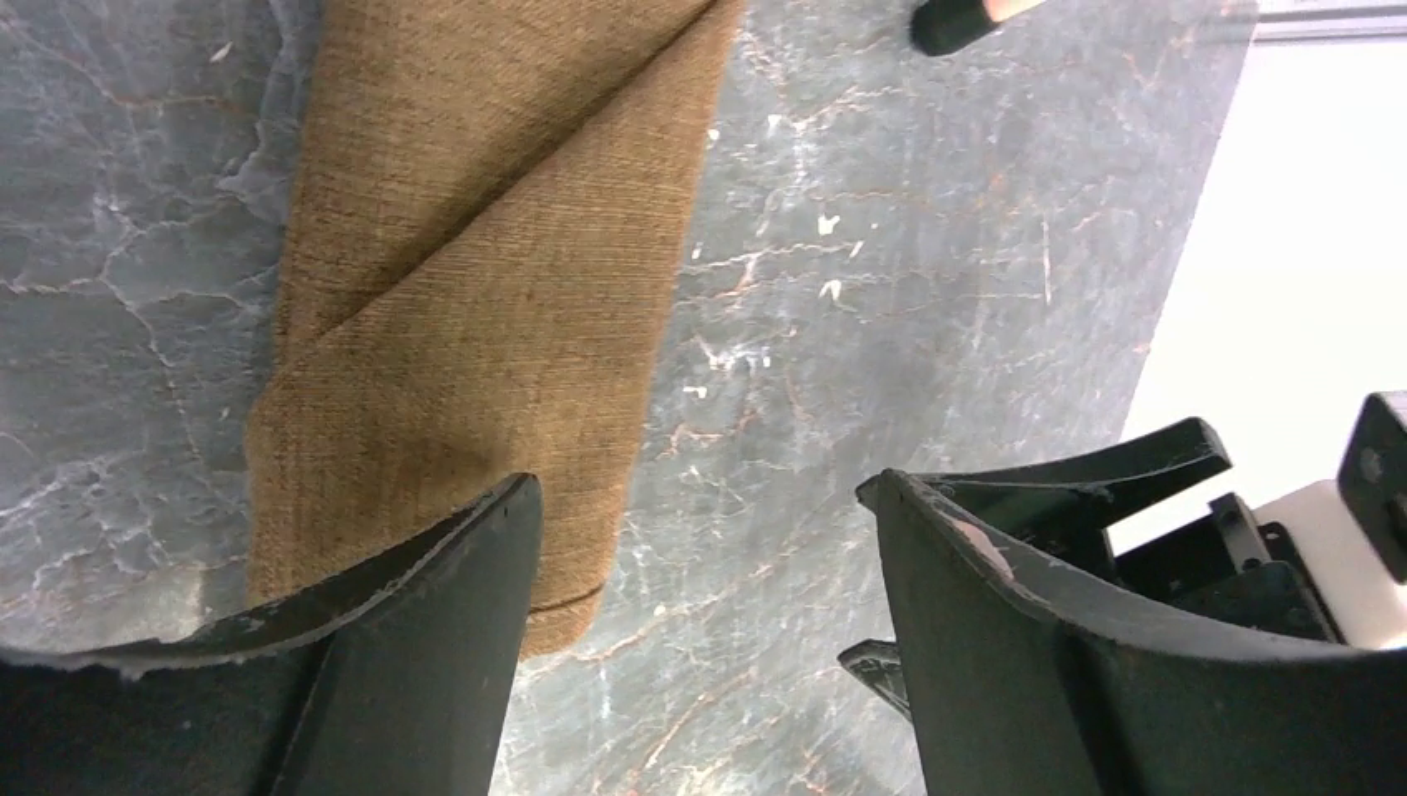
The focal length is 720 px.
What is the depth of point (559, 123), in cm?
14.9
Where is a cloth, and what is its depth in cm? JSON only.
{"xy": [510, 115], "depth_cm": 14.1}
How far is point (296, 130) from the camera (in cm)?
12.4
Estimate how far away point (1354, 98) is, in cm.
65.3
